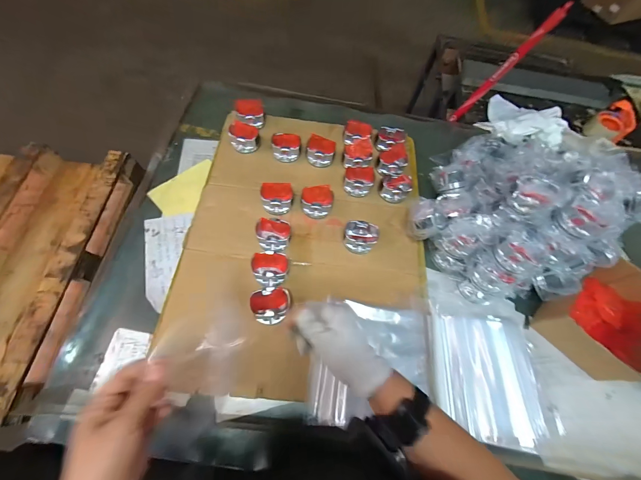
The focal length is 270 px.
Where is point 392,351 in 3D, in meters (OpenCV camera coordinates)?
(0.132, 0.205, 0.494)

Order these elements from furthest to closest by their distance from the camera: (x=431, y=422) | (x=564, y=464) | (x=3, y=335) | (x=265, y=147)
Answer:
(x=3, y=335) → (x=265, y=147) → (x=564, y=464) → (x=431, y=422)

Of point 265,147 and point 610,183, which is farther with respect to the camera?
point 265,147

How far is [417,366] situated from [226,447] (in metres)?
0.342

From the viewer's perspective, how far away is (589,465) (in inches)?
17.41

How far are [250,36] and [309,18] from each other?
424mm

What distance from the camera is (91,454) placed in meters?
0.237

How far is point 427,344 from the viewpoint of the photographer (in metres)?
0.500

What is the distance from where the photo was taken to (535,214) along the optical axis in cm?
49.6

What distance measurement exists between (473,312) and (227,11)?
7.353 ft

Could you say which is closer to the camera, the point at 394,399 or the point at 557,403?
the point at 394,399

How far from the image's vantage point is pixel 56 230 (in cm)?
119.9

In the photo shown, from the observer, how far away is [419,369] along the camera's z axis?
18.94 inches

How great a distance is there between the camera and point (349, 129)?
2.210 ft

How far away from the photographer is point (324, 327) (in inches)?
12.60

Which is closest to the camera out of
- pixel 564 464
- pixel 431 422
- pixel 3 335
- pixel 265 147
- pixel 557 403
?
pixel 431 422

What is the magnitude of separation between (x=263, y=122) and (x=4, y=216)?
1.220 m

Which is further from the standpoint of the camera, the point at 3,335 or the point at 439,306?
the point at 3,335

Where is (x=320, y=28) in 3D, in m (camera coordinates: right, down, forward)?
(-0.001, -1.455, 1.856)

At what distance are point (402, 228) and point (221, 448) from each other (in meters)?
0.519

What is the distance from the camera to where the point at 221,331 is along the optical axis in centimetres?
48.4

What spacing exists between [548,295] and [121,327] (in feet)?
2.659

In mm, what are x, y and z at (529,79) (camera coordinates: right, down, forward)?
(790, -607, 1018)
